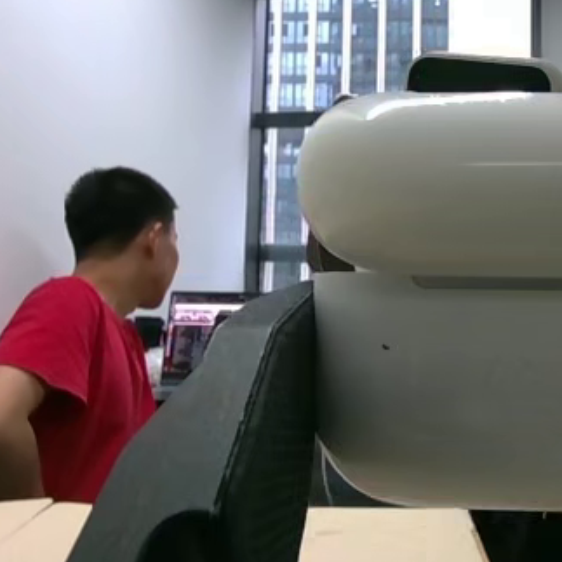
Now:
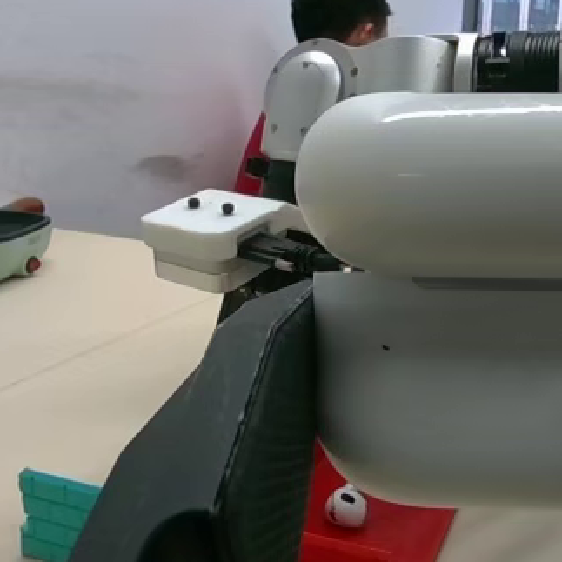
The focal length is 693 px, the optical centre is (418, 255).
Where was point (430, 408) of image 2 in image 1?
moved
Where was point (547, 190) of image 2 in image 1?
moved
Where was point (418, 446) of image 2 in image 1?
moved
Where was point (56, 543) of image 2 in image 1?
out of view
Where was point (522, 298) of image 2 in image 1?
moved
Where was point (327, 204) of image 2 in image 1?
moved
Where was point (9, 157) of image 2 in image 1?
out of view
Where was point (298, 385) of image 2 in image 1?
on the gripper
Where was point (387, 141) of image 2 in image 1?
moved
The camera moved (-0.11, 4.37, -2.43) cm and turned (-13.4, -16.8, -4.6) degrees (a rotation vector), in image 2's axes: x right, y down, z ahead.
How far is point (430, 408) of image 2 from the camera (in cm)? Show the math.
Match in image 1: it moved, so can't triangulate
Estimated depth ≈ 8.6 cm
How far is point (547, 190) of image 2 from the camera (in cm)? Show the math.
Match in image 1: it moved, so can't triangulate
Estimated depth ≈ 7.6 cm
